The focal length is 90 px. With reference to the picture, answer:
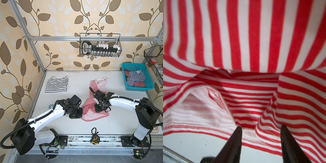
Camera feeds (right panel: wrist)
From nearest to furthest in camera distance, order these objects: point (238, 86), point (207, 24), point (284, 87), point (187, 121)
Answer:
point (207, 24)
point (284, 87)
point (238, 86)
point (187, 121)

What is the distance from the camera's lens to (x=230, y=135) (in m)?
0.148

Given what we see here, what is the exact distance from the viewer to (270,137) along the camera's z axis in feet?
0.340

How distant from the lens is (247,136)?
5.08 inches

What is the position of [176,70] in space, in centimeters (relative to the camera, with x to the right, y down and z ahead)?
(-5.3, -0.8, 8.5)

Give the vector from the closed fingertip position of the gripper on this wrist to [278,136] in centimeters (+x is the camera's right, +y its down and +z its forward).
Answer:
(2.0, 0.7, 0.0)

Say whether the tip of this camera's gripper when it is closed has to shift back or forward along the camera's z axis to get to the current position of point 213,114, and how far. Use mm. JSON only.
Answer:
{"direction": "forward", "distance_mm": 49}

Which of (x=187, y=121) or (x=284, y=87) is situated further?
(x=187, y=121)

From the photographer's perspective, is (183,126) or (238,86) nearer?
(238,86)

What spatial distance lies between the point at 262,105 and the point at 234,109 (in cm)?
3.7

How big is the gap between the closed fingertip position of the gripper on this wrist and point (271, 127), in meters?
0.014

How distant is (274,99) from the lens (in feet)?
0.313

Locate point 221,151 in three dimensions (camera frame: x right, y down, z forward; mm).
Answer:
(-15, 46, 68)

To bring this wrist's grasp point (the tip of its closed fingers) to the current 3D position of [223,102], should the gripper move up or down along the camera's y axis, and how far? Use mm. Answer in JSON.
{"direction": "up", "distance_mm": 24}

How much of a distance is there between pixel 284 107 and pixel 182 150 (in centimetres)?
22.9

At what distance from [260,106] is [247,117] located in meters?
0.026

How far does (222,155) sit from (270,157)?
0.113m

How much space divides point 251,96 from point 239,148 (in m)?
0.049

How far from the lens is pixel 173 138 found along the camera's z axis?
20.5cm

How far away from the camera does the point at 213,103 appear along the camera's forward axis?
0.434 feet

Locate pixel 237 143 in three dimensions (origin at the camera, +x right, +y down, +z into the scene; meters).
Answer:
(-0.005, 0.050, 0.083)

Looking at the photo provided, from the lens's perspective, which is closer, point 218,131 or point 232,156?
point 232,156

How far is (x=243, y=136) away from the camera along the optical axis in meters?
0.132

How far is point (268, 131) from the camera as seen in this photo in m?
0.101

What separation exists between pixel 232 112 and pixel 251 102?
0.029 metres

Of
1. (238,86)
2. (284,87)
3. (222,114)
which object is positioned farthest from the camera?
(222,114)

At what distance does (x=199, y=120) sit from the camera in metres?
0.152
